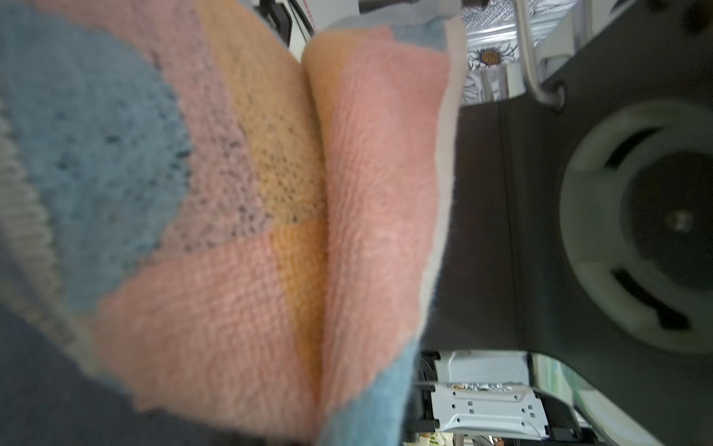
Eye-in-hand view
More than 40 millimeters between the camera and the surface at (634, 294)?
yep
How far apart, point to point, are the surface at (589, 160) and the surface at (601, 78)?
29 millimeters
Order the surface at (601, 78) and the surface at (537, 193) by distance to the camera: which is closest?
the surface at (601, 78)
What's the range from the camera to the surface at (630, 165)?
98 millimeters
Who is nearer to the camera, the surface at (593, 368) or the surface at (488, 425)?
the surface at (593, 368)
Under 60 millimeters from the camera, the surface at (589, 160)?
nope
